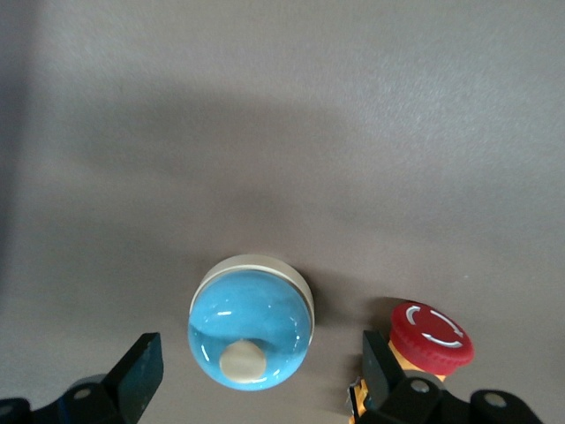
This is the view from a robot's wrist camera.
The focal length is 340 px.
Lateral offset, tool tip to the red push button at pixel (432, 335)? My estimate is 7.8 centimetres right.
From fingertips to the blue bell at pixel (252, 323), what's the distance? Roughly 2.0 centimetres.
